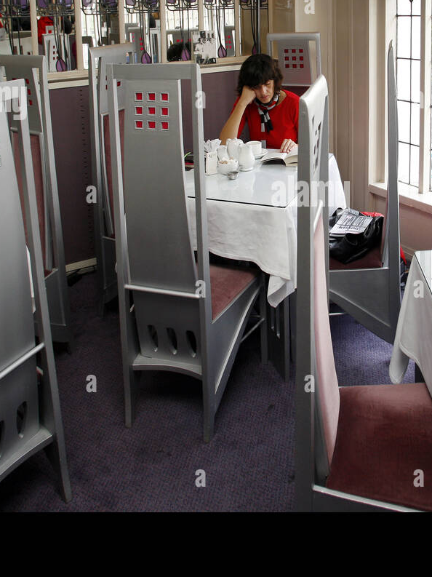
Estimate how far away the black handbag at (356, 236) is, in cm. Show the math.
Endpoints: (349, 208), (349, 264)
Physical span ≈ 26.3 cm
Apparent span = 264 - 208 = 56 px
Focal length ≈ 680 px
Distance from the camera = focal length × physical span / apparent span = 680 × 26.3 / 56 = 319.4 cm
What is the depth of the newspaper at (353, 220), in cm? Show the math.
Endpoints: (330, 224), (372, 220)
Physical span ≈ 20.7 cm
Apparent span = √((372 - 330)² + (224 - 220)²) = 42 px
Distance from the camera = focal length × physical span / apparent span = 680 × 20.7 / 42 = 335.1 cm
